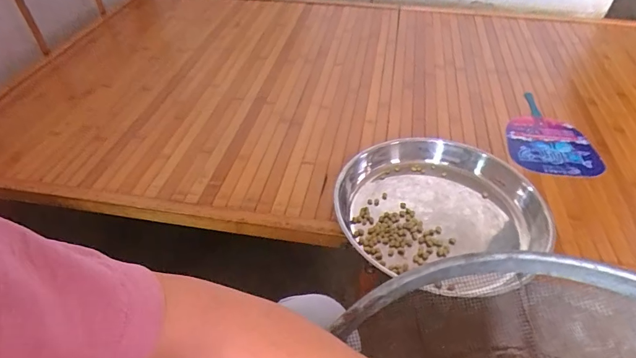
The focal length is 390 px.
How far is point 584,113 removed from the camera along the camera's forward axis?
2.947 feet

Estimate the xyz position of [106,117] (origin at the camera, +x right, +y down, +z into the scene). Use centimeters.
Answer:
(-48.2, -14.0, 88.7)

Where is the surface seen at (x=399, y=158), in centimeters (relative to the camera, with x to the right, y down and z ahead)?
(15.6, -3.9, 74.2)

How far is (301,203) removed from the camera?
27.10 inches

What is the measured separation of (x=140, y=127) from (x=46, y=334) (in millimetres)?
719

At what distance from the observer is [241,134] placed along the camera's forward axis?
83.8cm

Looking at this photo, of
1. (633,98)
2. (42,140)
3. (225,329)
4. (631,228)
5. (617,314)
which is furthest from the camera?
(633,98)

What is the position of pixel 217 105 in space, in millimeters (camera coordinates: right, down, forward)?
(-231, -169, 897)

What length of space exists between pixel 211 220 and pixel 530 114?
744mm

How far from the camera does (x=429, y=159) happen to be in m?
0.745

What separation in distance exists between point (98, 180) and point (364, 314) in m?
0.552

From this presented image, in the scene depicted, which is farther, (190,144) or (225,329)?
(190,144)

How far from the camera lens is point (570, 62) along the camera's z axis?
1.066m

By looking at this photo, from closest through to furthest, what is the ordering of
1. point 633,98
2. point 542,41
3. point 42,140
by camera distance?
point 42,140 → point 633,98 → point 542,41

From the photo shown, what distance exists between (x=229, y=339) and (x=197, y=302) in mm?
34

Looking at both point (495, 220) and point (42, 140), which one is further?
point (42, 140)

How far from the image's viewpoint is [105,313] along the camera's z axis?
0.728 ft

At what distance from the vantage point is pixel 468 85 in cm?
97.8

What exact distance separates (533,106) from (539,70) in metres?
0.171

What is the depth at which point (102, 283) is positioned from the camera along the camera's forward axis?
0.226 m

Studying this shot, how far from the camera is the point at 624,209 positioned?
0.687 meters

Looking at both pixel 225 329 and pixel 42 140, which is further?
pixel 42 140

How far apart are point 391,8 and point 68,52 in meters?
0.995
